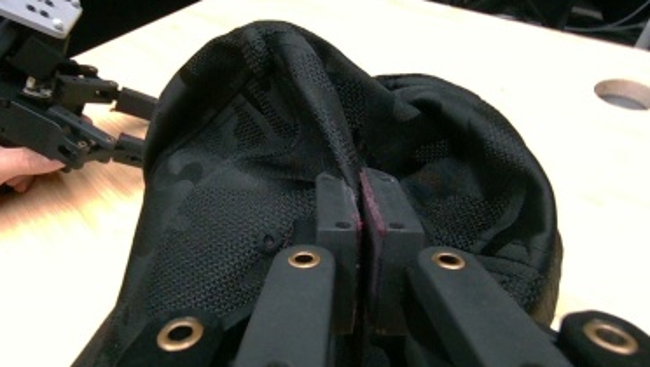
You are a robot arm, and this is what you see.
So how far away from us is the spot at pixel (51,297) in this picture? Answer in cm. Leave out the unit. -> 24.8
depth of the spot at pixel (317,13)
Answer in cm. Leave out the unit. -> 50.8
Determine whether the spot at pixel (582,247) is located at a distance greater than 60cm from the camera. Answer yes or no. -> no
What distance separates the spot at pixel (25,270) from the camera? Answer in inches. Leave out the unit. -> 10.4
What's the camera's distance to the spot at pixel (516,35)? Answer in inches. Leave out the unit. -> 16.9
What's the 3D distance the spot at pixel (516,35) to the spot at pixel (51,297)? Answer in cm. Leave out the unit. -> 50.0
